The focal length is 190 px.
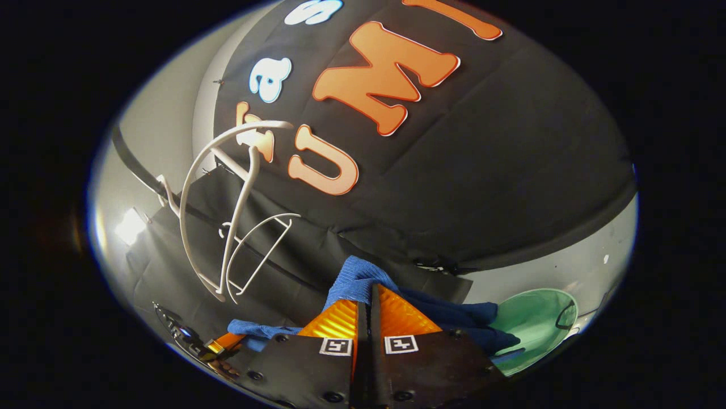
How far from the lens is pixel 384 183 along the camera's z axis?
2.120 feet

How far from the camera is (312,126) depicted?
53.6 centimetres

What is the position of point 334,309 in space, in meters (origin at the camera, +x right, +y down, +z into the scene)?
(-0.019, 0.074, 0.101)

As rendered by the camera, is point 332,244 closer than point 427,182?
No

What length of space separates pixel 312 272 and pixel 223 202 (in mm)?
663

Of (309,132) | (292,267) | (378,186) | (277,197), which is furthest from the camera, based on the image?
(277,197)

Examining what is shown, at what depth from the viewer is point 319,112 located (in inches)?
19.36

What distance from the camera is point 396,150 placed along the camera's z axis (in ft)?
1.739

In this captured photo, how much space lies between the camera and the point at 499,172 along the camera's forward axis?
464 mm

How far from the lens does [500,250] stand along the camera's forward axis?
823mm

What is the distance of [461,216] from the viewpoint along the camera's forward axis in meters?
0.690

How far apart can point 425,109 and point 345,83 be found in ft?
0.796

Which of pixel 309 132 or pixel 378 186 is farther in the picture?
pixel 378 186

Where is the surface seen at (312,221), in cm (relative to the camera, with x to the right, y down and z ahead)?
(-26.5, 7.1, 92.3)

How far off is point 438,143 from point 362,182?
31.2cm

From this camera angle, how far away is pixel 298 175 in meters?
0.713

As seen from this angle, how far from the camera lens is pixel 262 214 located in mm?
852

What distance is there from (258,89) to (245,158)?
1.349 ft

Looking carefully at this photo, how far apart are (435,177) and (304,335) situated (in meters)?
0.602

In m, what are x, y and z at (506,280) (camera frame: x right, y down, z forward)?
(0.991, 0.559, 0.882)

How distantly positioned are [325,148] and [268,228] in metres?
0.512

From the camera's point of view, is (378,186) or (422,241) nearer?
(378,186)

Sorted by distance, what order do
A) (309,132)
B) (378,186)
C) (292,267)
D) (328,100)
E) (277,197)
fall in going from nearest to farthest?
(328,100)
(309,132)
(378,186)
(292,267)
(277,197)
